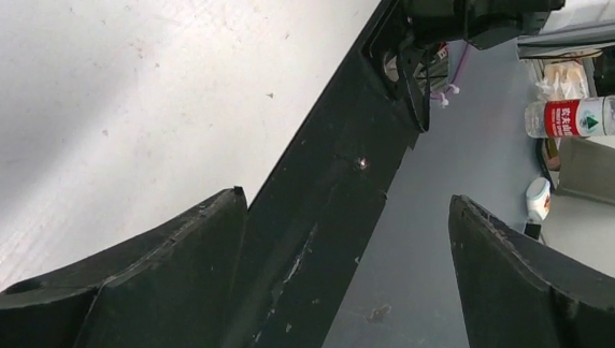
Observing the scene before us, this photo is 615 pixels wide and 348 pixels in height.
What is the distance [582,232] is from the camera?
2.241 meters

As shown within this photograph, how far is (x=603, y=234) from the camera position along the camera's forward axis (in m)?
2.175

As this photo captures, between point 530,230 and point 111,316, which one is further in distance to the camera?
point 530,230

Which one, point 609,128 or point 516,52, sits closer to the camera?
point 609,128

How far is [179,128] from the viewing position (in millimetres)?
298

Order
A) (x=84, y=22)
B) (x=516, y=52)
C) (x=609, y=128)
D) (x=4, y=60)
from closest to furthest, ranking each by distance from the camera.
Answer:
(x=4, y=60), (x=84, y=22), (x=609, y=128), (x=516, y=52)

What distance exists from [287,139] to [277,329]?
0.143 m

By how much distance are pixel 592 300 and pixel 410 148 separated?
43.5 centimetres

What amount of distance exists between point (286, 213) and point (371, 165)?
0.374 ft

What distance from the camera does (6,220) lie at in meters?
0.235

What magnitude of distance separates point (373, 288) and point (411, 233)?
82mm

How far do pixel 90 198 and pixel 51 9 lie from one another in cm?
9.8

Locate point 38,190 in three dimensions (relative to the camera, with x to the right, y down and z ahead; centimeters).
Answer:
(-13.1, 0.8, 24.4)

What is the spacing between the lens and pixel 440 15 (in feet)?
1.450

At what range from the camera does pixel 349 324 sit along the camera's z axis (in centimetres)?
42.3

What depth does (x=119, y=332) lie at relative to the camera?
8.1cm

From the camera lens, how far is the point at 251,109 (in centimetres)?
33.8

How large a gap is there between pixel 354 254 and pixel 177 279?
33.0 cm

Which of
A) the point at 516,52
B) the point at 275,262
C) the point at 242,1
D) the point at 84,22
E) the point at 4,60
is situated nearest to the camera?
the point at 4,60

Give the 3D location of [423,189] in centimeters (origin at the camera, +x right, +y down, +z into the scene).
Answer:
(13.0, 1.7, 51.2)

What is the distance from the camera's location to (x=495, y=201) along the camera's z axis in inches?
26.36

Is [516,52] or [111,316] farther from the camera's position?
[516,52]

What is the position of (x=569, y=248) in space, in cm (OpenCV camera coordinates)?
(132.3, 38.1, 223.2)
